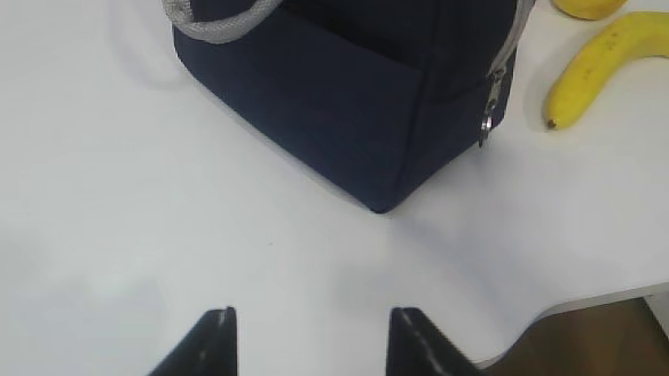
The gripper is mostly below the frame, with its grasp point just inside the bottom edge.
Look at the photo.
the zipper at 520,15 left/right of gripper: right
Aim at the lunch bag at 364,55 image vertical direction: up
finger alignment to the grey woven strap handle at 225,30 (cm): left 4.8, up 5.1
